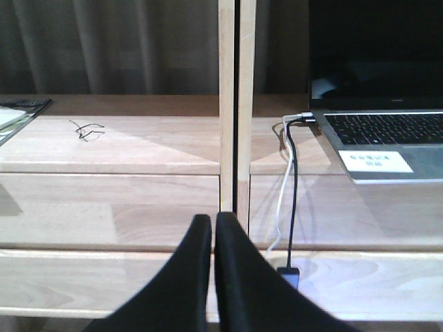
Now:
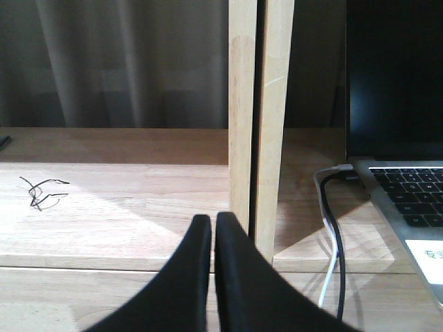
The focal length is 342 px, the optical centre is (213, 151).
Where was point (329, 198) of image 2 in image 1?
[293, 133]
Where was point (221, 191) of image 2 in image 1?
[215, 131]
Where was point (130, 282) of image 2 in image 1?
[153, 183]
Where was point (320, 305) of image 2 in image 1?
[281, 196]
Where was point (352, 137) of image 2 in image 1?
[313, 94]
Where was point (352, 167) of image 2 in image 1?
[312, 114]
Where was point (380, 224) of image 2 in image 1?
[325, 147]
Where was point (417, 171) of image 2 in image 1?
[358, 116]
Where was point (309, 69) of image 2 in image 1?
[287, 48]
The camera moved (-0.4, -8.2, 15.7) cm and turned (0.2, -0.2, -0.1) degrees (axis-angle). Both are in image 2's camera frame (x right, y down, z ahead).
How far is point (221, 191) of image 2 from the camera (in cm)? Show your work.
Match in image 1: (215, 131)
Lens distortion: small
With the camera's turn undone = (215, 131) rotated by (-0.2, 0.2, 0.1) degrees = (216, 132)
Disparity in y = 132 − 191 = -59 px
Pixels from centre = 132 − 151 = -19 px
Depth = (focal length × move down − pixels from centre × move ahead) ÷ disparity = (342 × (-8.2) − (-19) × 15.7) ÷ (-59) = (-2804.4 − (-298.3)) ÷ (-59) = -2506.1 ÷ (-59) = 42.5 cm
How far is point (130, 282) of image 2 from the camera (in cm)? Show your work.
Match in image 1: (153, 183)
Lens distortion: small
With the camera's turn undone = (153, 183) rotated by (-0.2, 0.2, 0.1) degrees = (154, 184)
Disparity in y = 184 − 282 = -98 px
Pixels from centre = 184 − 151 = 33 px
Depth = (focal length × move down − pixels from centre × move ahead) ÷ disparity = (342 × (-8.2) − 33 × 15.7) ÷ (-98) = (-2804.4 − 518.1) ÷ (-98) = -3322.5 ÷ (-98) = 33.9 cm
